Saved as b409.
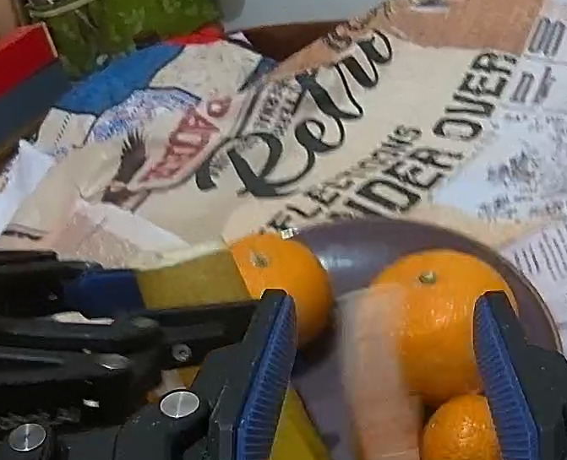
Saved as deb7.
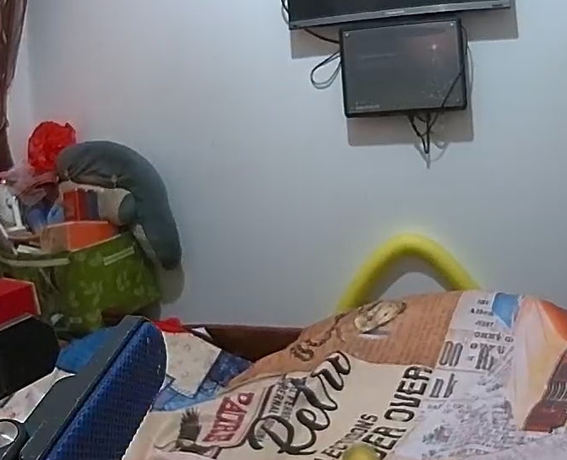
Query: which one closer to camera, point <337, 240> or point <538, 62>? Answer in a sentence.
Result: Between point <538, 62> and point <337, 240>, the nearer to the camera turns out to be point <538, 62>.
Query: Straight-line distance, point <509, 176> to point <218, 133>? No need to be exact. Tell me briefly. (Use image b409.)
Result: Straight-line distance, point <509, 176> to point <218, 133>: 25 cm.
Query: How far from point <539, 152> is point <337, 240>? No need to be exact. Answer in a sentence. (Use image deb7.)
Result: The distance from point <337, 240> to point <539, 152> is 75 cm.
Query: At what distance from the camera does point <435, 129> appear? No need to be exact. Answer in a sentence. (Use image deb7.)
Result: The picture puts point <435, 129> at a depth of 161 cm.
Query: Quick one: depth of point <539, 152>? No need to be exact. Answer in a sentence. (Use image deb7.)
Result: In camera coordinates, point <539, 152> has a depth of 151 cm.
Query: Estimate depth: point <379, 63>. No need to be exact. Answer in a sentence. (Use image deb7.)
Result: Point <379, 63> sits 155 cm from the camera.
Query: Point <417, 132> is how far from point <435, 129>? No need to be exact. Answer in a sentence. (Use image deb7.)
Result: Point <435, 129> and point <417, 132> are 6 cm apart.
